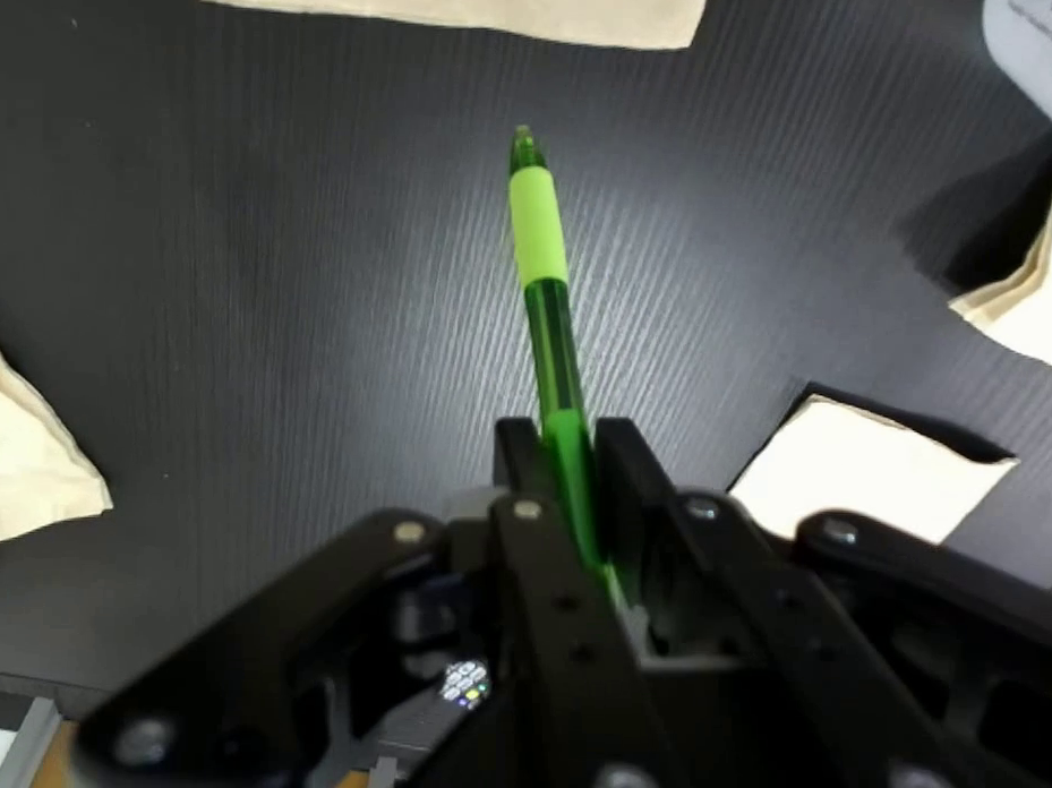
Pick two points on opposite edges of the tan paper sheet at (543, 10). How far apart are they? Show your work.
Actual size ≈ 13.6 cm
Opposite edges: (281, 10), (702, 10)
Size in the image = 702 − 281 = 421 px
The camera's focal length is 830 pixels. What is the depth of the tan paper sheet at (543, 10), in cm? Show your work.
Distance from the camera = focal length × actual size ÷ size in the image = 830 × 13.6 ÷ 421 = 26.8 cm
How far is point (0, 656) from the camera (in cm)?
55.2
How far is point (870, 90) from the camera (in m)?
0.275
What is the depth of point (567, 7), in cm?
26.5
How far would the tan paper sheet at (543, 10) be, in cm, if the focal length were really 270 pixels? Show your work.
Distance from the camera = focal length × actual size ÷ size in the image = 270 × 13.6 ÷ 421 = 8.7 cm
